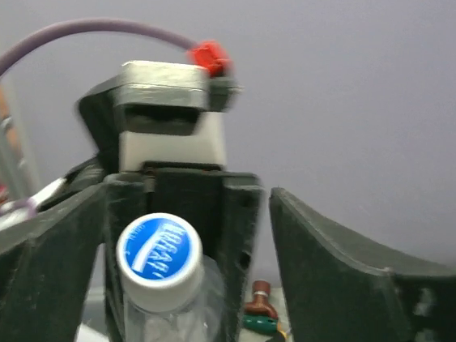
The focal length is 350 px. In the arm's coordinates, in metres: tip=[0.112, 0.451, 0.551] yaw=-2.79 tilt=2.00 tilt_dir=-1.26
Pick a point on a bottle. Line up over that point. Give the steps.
Bottle: pixel (172, 285)
Where the gripper would land: (201, 300)
Gap right in the image ≈ -0.003 m
Gap up in the image ≈ -0.041 m (measured parallel to the ground, though from here the point appears above the landing spot)
Image right, in the arm's axes = (cos(yaw), sin(yaw)) = (cos(-2.79), sin(-2.79)) = (-0.939, -0.344)
Image up, in the arm's axes = (-sin(yaw), cos(yaw)) = (0.344, -0.939)
Move = gap right × image right + gap up × image up = -0.003 × (-0.939, -0.344) + (-0.041) × (0.344, -0.939) = (-0.011, 0.040) m
New position = tip + move = (0.112, 0.451) + (-0.011, 0.040) = (0.101, 0.491) m
Distance to move = √((-0.011)² + 0.040²) = 0.041 m
Lined up to begin with (within 0.02 m)? 0.041 ≥ 0.02, so no
